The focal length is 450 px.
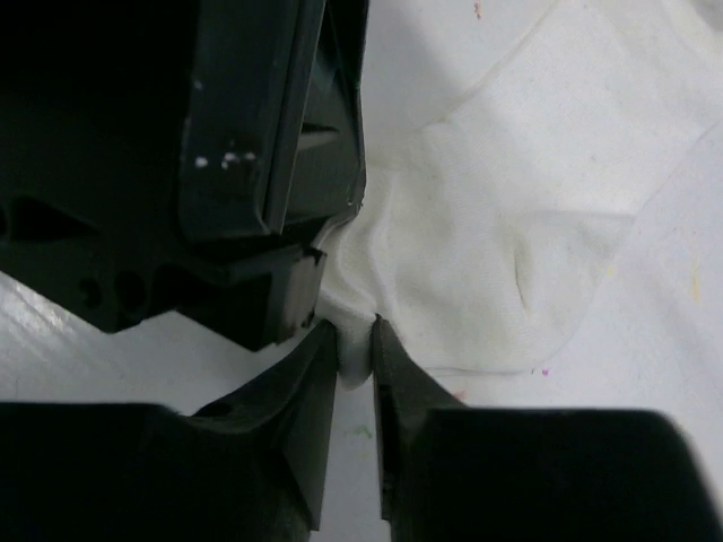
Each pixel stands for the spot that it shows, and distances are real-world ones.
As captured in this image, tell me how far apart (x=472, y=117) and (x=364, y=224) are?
6.2cm

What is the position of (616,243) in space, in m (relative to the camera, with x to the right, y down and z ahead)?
(0.107, -0.011, 0.192)

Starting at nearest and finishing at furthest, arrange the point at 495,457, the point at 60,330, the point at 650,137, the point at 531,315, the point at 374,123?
1. the point at 495,457
2. the point at 60,330
3. the point at 374,123
4. the point at 531,315
5. the point at 650,137

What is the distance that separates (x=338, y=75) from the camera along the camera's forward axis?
0.092m

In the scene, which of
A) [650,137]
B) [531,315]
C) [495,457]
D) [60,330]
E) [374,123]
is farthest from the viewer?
[650,137]

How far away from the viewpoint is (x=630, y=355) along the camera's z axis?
0.649 feet

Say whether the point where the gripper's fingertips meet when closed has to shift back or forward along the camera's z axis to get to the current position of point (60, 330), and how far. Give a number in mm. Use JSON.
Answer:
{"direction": "back", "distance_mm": 23}

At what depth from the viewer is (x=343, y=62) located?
0.093m

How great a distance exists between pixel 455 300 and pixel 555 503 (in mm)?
136

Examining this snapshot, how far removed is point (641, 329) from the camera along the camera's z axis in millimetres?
199

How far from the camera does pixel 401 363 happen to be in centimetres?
9.9

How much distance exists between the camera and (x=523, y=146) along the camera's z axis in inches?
6.91

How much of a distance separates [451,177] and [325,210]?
0.072 meters

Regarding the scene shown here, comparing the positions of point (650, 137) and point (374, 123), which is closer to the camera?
point (374, 123)

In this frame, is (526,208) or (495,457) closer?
(495,457)

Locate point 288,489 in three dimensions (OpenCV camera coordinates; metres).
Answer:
(-0.012, 0.033, 0.066)

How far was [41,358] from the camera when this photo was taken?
125mm

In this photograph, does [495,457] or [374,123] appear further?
[374,123]

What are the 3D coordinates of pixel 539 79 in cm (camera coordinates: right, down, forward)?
(6.8, -7.6, 17.7)

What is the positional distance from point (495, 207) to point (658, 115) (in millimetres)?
98

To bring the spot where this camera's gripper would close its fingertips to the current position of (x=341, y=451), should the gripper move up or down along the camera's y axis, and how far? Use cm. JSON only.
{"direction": "down", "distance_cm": 4.6}

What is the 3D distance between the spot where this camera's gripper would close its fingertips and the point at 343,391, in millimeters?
25

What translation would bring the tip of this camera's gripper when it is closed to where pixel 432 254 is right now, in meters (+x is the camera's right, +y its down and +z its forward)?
(0.027, -0.023, 0.010)

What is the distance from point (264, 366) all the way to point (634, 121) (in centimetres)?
18.6

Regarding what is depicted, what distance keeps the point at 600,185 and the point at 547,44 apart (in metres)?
0.062

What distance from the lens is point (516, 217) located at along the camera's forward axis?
0.175 metres

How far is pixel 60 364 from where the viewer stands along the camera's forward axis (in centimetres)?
12.6
